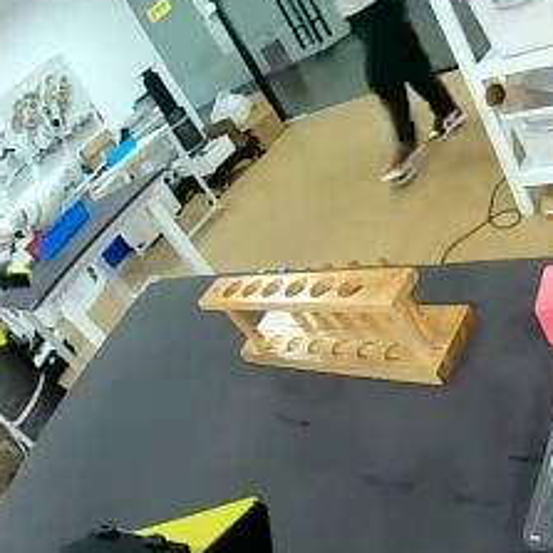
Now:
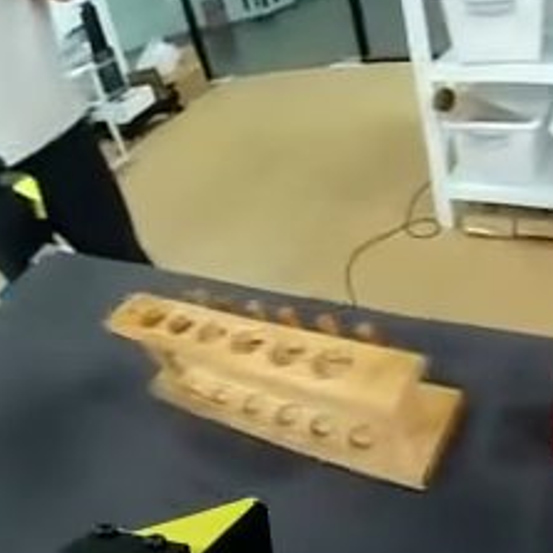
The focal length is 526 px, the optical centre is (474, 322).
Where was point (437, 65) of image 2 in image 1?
[481, 64]
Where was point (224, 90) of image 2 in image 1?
[300, 127]
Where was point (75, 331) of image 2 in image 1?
[174, 321]
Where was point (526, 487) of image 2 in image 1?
[523, 372]
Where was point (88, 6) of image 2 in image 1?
[149, 74]
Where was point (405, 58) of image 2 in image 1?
[455, 64]
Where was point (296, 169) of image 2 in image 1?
[380, 187]
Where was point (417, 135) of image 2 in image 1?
[482, 133]
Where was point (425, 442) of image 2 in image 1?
[440, 347]
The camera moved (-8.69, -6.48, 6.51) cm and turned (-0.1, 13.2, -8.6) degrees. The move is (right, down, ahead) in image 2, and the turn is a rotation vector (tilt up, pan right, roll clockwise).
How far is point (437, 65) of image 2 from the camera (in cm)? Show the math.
Match in image 1: (481, 64)
Lens distortion: too large to triangulate
Depth ≈ 135.1 cm
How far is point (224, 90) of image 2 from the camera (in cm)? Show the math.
Match in image 1: (300, 127)
Lens distortion: too large to triangulate
Depth ≈ 340.3 cm
